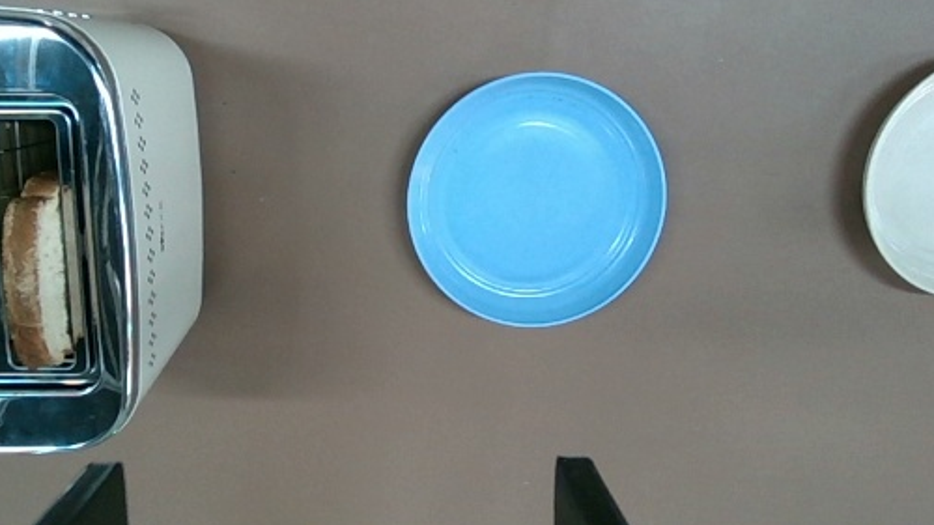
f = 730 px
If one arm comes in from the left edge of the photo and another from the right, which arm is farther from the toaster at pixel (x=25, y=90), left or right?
right
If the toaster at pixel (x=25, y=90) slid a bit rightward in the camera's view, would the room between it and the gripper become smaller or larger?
smaller
